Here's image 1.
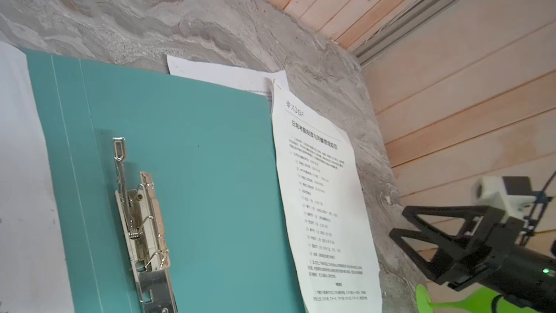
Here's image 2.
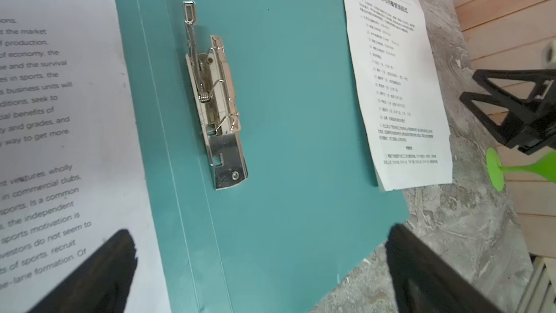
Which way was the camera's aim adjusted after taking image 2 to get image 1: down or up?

Up.

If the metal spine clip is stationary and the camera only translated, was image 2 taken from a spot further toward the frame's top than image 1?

No.

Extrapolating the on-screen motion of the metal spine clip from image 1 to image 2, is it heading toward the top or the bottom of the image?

The top.

